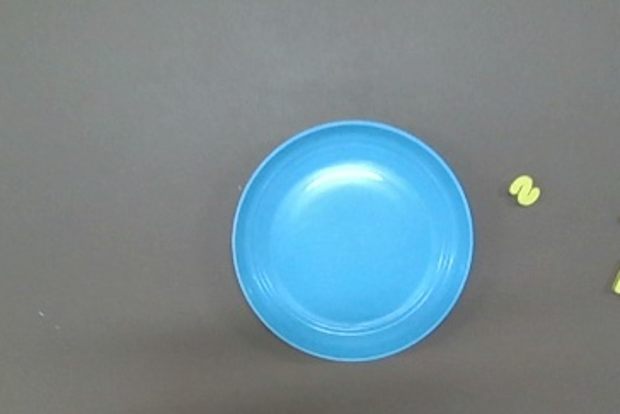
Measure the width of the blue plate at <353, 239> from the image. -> Probably around 19.7cm.
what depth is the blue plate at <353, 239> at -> About 55.4cm from the camera.
